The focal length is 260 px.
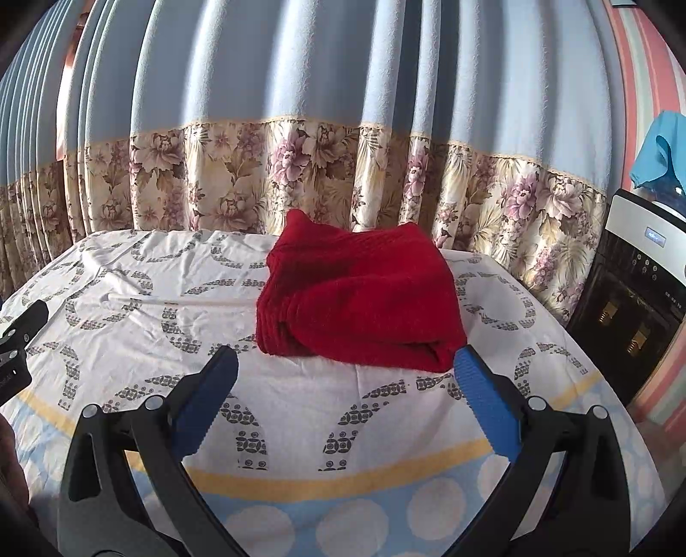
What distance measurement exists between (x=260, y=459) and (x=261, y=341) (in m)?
0.114

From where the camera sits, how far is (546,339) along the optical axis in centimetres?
29.4

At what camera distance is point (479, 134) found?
544 mm

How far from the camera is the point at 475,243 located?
679 millimetres

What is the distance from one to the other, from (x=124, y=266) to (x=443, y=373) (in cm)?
51.1

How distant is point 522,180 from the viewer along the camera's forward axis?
0.492 meters

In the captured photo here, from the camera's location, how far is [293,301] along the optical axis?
22.4 cm

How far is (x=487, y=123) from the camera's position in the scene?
0.539m

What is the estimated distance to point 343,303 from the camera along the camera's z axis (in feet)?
0.741

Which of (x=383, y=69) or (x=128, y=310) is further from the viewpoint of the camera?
(x=383, y=69)

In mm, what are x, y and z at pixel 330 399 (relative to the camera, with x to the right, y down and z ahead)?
(-11, 107, 208)

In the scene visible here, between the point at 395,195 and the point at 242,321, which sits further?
the point at 395,195

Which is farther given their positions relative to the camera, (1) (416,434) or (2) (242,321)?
(2) (242,321)

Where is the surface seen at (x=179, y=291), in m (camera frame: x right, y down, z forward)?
(-0.229, 0.023, 0.316)

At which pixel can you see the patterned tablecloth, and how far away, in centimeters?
(300, 411), 19.3 centimeters

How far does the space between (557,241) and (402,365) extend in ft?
1.887

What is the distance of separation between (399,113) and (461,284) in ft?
1.363

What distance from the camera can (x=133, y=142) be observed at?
49.5 cm

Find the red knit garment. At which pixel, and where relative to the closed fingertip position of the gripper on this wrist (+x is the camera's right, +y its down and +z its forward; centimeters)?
[360,300], offset (1.4, -1.4, 9.9)
